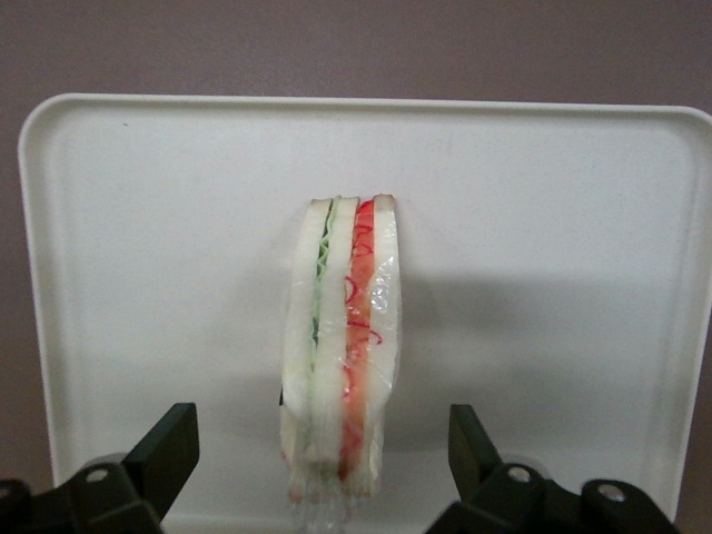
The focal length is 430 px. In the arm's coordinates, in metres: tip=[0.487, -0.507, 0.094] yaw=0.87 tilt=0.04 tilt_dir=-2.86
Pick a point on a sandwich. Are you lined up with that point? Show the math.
Sandwich: pixel (343, 368)
Going straight down, the gripper lands at: (327, 407)
Error right in the picture ≈ 0.005 m
Error up in the picture ≈ 0.014 m
Picture right, in the arm's axes = (cos(yaw), sin(yaw)) = (cos(0.87), sin(0.87)) = (0.645, 0.764)
Picture up, in the arm's axes = (-sin(yaw), cos(yaw)) = (-0.764, 0.645)
Move = error right × picture right + error up × picture up = 0.005 × (0.645, 0.764) + 0.014 × (-0.764, 0.645) = (-0.007, 0.013) m
Goal = tip + move = (0.487, -0.507) + (-0.007, 0.013) = (0.480, -0.494) m
Length of the move = √((-0.007)² + 0.013²) = 0.015 m
Lined up (within 0.02 m)? 0.015 < 0.02, so yes
